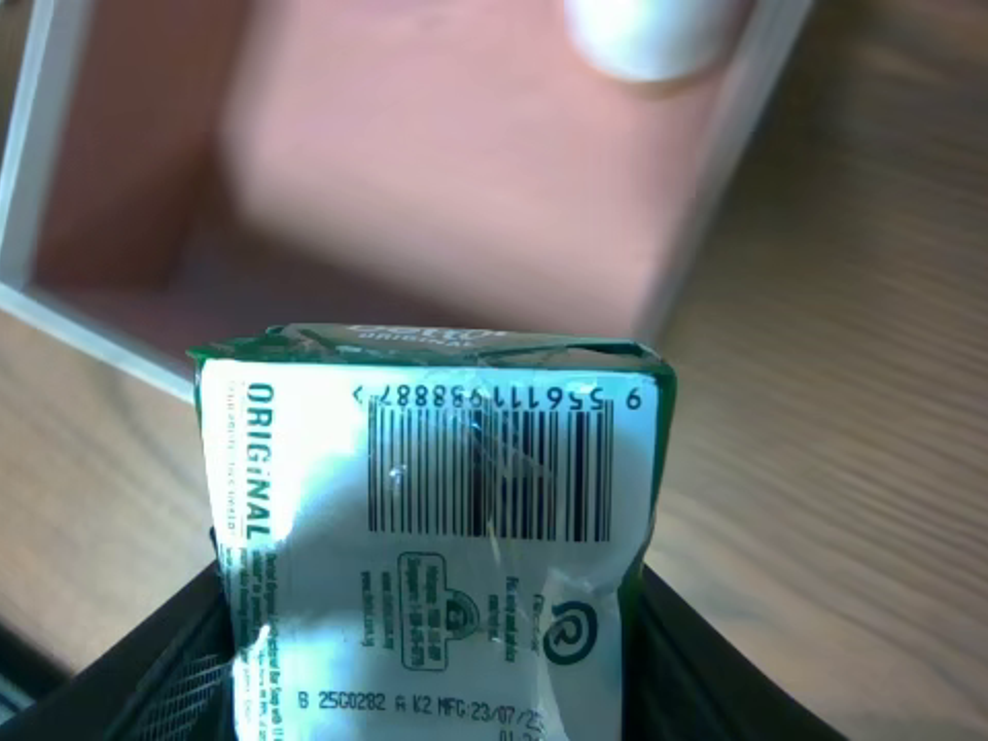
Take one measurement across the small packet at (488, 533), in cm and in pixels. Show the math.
Physical size ≈ 4.7 cm
Edges: (215, 531), (649, 535)
Size in the image = √((649 - 215)² + (535 - 531)²) = 434 px
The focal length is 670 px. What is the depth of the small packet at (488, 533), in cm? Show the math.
Depth = focal length × physical size / size in the image = 670 × 4.7 / 434 = 7.3 cm
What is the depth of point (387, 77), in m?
0.253
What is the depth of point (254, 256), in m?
0.278
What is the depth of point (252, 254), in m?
0.279
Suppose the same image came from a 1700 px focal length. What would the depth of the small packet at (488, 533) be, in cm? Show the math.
Depth = focal length × physical size / size in the image = 1700 × 4.7 / 434 = 18.4 cm
